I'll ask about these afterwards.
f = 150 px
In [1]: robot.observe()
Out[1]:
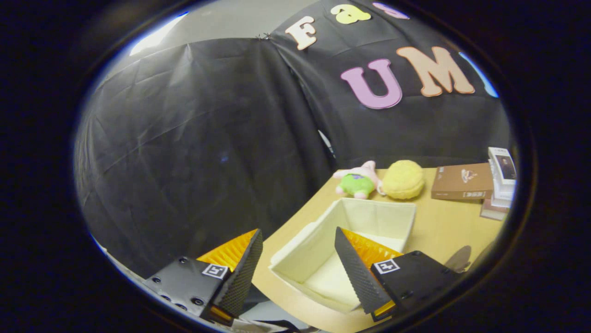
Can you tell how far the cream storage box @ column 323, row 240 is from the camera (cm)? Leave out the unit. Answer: 31.7
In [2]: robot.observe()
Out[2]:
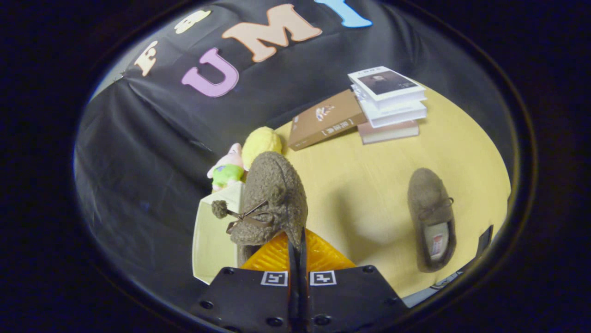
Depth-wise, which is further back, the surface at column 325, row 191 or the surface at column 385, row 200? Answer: surface at column 325, row 191
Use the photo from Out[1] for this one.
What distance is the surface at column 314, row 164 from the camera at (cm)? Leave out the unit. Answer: 90.0
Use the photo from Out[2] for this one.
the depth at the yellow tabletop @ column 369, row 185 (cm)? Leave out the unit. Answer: 32.2
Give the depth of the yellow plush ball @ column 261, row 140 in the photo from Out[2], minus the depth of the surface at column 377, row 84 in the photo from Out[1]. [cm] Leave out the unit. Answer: -9.1
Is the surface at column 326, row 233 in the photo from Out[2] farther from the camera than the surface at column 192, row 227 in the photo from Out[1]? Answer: No
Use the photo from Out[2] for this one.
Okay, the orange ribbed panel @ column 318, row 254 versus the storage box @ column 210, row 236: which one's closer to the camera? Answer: orange ribbed panel
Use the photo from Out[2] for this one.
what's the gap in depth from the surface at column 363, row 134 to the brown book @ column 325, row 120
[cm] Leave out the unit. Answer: 6.7
